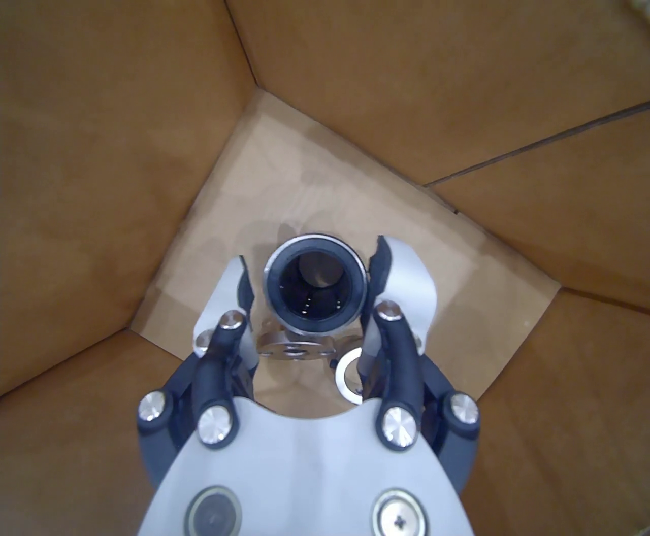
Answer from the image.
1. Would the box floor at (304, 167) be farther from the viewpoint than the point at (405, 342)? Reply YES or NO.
YES.
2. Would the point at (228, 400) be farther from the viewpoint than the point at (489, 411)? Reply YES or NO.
NO.
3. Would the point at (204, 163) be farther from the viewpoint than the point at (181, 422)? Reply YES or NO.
YES.
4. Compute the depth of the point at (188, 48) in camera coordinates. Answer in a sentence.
The depth is 10.2 cm.
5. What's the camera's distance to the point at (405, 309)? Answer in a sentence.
It's about 8.4 cm away.
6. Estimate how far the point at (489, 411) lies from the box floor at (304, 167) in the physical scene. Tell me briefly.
About 24.9 cm.
